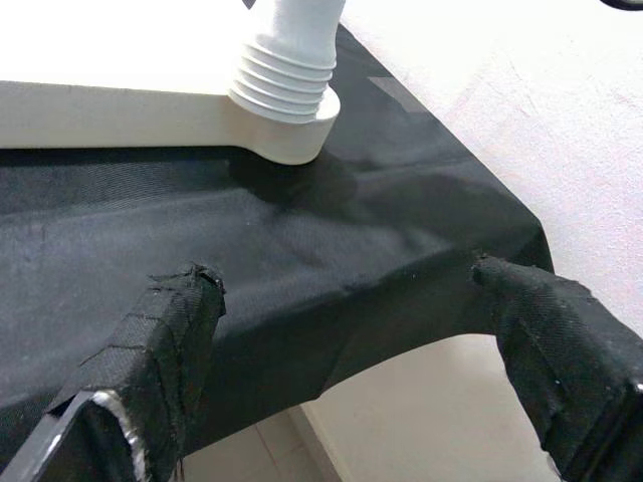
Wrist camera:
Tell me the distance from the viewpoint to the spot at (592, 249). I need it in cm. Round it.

Roughly 36 centimetres

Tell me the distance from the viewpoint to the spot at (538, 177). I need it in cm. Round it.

Roughly 38 centimetres

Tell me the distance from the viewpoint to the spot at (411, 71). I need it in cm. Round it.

Roughly 45 centimetres

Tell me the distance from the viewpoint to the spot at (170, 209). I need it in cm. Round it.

Roughly 21 centimetres

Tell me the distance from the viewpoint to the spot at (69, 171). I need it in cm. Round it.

Roughly 20 centimetres

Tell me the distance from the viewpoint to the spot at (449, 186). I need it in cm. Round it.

Roughly 34 centimetres

